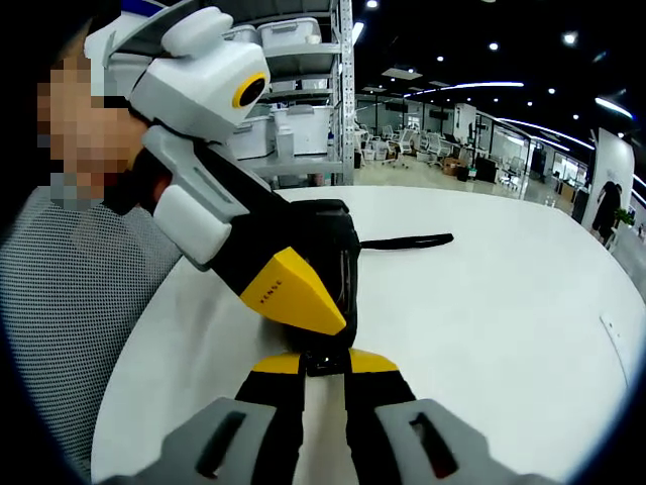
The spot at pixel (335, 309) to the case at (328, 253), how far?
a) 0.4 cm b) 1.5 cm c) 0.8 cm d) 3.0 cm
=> d) 3.0 cm
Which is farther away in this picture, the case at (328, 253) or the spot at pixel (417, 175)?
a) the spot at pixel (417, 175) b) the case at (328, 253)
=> a) the spot at pixel (417, 175)
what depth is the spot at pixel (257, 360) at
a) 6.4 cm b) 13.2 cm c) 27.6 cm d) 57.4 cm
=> b) 13.2 cm
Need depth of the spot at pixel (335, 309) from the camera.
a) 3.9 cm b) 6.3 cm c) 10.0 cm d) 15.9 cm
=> c) 10.0 cm
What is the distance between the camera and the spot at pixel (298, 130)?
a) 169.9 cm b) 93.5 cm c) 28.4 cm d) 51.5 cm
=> b) 93.5 cm
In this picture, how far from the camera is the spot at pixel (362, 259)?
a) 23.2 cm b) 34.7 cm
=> a) 23.2 cm
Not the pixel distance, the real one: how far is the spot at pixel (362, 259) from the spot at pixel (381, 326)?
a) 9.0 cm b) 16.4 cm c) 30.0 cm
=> a) 9.0 cm
